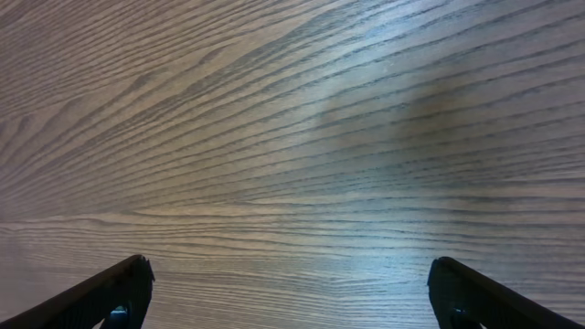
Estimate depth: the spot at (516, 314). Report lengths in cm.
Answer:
6.0 cm.
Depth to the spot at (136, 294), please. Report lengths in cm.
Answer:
8.7 cm.
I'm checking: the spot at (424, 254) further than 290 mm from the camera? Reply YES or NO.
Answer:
NO.
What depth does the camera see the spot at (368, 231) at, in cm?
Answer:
21.5 cm.
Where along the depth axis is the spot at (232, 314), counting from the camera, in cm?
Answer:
29.8 cm.
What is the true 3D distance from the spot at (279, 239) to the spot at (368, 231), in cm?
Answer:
7.5 cm.
